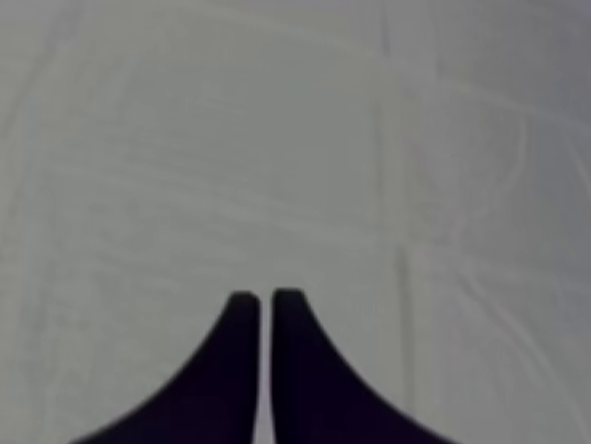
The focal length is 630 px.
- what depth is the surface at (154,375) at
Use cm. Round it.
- 26 cm
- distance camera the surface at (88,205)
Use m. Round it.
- 0.31 m
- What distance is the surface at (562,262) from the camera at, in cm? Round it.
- 38 cm
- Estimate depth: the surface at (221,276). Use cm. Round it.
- 31 cm
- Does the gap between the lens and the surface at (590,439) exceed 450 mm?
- nope
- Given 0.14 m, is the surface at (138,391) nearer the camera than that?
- nope
